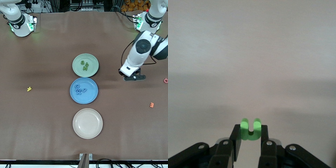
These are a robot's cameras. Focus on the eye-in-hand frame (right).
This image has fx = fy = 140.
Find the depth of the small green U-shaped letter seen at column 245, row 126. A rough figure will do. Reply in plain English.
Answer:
From the viewpoint of this photo, the small green U-shaped letter seen at column 245, row 126 is 15 centimeters away.
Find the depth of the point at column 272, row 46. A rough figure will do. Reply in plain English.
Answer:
From the viewpoint of this photo, the point at column 272, row 46 is 24 centimeters away.
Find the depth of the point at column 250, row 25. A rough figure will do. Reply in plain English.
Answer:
From the viewpoint of this photo, the point at column 250, row 25 is 24 centimeters away.
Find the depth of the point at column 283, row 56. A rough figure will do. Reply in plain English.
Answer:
From the viewpoint of this photo, the point at column 283, row 56 is 24 centimeters away.
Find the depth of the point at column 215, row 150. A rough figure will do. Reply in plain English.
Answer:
From the viewpoint of this photo, the point at column 215, row 150 is 12 centimeters away.
